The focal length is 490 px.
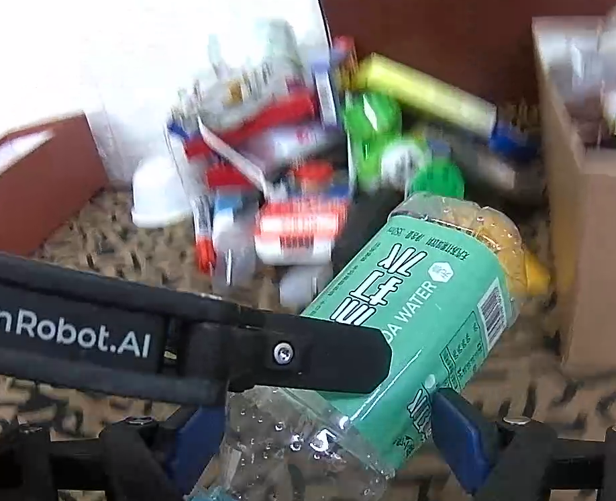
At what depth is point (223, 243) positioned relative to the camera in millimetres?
398

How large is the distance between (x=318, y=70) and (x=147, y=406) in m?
0.297

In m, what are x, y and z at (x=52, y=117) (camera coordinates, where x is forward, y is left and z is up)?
(0.673, 0.388, 0.204)

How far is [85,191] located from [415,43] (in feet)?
1.484

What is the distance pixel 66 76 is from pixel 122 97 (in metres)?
0.104

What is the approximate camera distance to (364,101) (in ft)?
1.300

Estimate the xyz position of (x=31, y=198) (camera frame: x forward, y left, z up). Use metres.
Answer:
(0.531, 0.329, 0.065)

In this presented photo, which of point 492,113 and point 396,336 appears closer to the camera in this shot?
point 396,336

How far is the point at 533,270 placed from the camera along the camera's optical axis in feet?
0.976

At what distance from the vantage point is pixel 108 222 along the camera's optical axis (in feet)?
1.815

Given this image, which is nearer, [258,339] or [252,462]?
[258,339]

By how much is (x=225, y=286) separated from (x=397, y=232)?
230 millimetres

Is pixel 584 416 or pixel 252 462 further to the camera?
pixel 584 416

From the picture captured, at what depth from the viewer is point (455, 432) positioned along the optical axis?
0.107m

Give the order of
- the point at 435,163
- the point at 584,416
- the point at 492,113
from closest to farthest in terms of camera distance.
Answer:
1. the point at 584,416
2. the point at 435,163
3. the point at 492,113

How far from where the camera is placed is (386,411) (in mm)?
127

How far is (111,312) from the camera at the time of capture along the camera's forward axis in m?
0.089

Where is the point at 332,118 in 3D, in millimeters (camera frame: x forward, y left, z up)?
(431, -21, 116)

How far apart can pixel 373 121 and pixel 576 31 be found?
8.12 inches

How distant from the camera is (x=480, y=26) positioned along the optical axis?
1.385ft

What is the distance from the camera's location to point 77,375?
0.084 meters

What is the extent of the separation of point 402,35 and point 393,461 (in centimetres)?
43.1

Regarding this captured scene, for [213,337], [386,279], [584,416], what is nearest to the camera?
[213,337]
